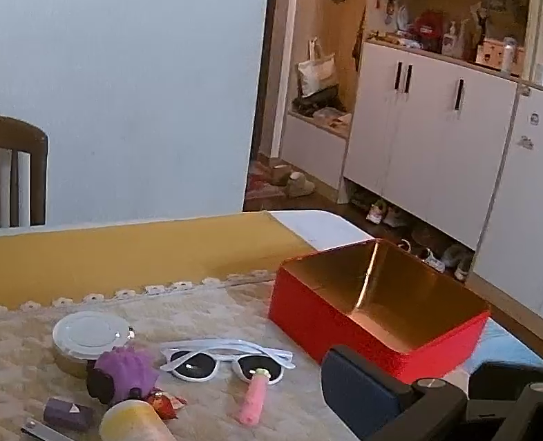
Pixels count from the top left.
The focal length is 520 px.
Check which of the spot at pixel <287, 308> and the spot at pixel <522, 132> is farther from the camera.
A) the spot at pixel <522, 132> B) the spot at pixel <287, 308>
A
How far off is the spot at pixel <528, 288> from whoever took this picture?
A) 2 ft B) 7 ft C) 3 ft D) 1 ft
B
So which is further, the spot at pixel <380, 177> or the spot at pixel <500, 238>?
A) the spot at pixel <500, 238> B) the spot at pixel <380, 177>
B
